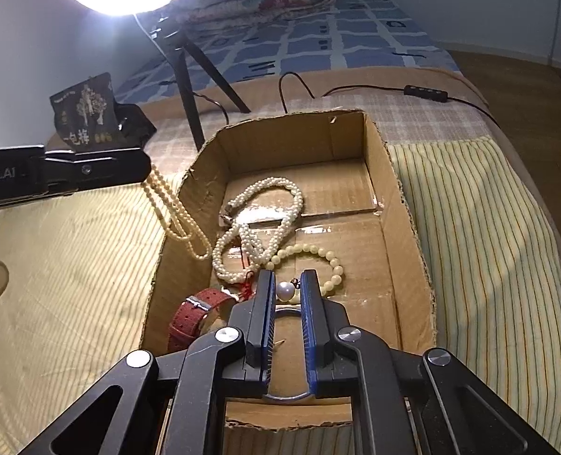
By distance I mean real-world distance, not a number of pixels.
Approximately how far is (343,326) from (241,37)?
0.985 m

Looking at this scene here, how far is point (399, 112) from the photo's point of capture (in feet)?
1.168

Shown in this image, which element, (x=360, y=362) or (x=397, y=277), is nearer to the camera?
(x=360, y=362)

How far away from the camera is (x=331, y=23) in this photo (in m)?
0.753

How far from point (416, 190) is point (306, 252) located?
126 mm

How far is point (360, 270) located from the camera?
228 millimetres

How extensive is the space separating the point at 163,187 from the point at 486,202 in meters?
0.280

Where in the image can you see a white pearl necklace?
(265, 202)

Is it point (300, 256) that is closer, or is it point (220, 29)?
point (300, 256)

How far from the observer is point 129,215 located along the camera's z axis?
0.336 metres

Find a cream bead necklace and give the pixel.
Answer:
(175, 211)

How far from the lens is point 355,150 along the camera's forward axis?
0.973 feet

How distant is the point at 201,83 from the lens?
0.595m

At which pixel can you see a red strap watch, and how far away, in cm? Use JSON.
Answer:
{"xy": [194, 315], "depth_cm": 16.8}

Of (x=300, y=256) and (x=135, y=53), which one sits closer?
(x=300, y=256)

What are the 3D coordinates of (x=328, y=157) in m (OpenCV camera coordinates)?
(0.052, -0.076, 0.308)

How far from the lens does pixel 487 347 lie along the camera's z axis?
0.164 m

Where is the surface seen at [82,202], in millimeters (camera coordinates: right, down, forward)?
(-313, -32, 382)

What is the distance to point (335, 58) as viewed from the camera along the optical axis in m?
0.550

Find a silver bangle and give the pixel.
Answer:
(289,399)

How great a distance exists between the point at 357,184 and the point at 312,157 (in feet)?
0.200

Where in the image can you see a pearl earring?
(285,291)

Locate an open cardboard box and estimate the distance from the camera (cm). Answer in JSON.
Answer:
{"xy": [407, 249], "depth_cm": 18.1}
